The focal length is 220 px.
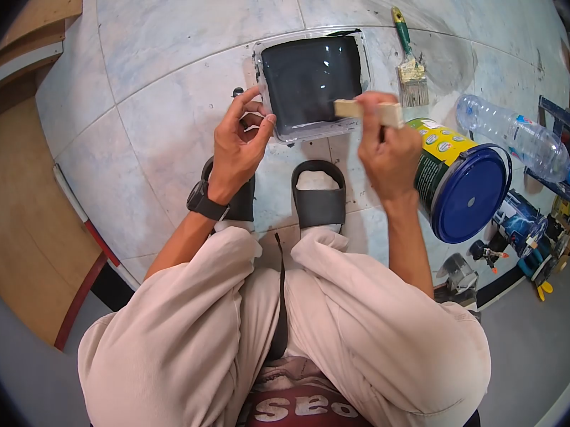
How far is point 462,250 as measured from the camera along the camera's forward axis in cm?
62.9

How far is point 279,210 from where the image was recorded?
18.99 inches

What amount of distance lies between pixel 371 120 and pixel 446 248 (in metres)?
0.662

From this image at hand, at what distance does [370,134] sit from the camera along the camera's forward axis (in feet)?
0.687

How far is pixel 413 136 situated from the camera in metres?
0.186

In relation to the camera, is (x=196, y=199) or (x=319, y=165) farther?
(x=319, y=165)

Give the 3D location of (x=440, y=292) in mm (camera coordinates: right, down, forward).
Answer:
(659, 340, 724)

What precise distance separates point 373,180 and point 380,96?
97mm

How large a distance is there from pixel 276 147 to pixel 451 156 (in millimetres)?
305

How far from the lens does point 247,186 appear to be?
39.0cm

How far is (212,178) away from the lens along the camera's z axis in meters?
0.300

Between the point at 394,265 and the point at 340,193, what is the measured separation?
176 mm

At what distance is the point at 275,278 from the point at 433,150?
0.359 metres

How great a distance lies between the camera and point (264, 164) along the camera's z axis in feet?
1.366

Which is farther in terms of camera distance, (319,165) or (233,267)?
(319,165)

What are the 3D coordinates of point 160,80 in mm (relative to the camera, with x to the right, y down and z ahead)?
(-231, -241, 302)

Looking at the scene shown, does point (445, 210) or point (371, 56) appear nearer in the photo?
point (445, 210)

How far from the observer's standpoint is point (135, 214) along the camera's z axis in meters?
0.467

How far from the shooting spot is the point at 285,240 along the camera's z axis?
21.04 inches

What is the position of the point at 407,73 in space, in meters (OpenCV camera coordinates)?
(0.225, -0.260, 0.299)

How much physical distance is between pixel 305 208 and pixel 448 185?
0.269 meters
